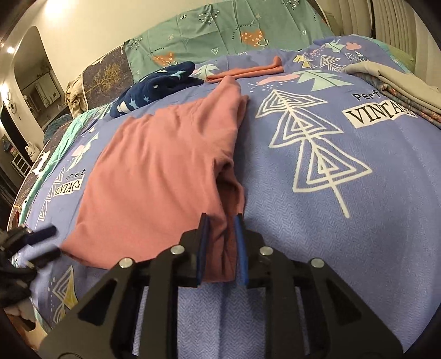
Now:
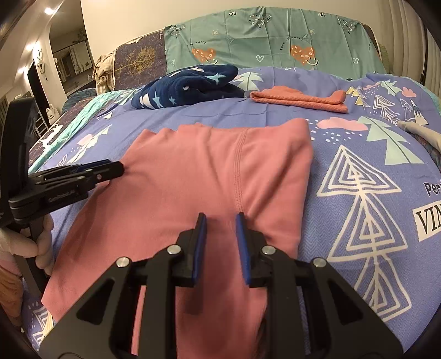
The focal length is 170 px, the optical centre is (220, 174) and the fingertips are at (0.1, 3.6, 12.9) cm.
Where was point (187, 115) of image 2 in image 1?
[161, 105]
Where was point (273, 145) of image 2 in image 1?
[218, 98]
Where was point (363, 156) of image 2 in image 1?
[292, 91]
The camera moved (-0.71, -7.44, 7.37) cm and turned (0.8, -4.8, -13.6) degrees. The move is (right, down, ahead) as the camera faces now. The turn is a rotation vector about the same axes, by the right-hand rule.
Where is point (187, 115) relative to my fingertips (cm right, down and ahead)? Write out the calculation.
Match in image 1: (161, 105)
Lens distortion: too large to triangulate
Depth by eye ≈ 29.2 cm
Right of the camera ≈ -6.1 cm
Down from the camera ≈ -10.7 cm
From the fingertips = (right, down, depth) - fingertips = (-6.1, -10.7, 29.2) - (0.1, 3.6, 12.9) = (-6.2, -14.3, 16.3) cm
Would the fingertips close on that exact spot? no
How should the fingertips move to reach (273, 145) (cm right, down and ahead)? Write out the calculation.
Match in image 1: (218, 98)
Lens distortion: too large to triangulate
Depth by eye ≈ 15.0 cm
Right of the camera ≈ 4.9 cm
Down from the camera ≈ -2.7 cm
From the fingertips = (right, down, depth) - fingertips = (4.9, -2.7, 15.0) - (0.1, 3.6, 12.9) = (4.8, -6.3, 2.1) cm
Would the fingertips close on that exact spot? no
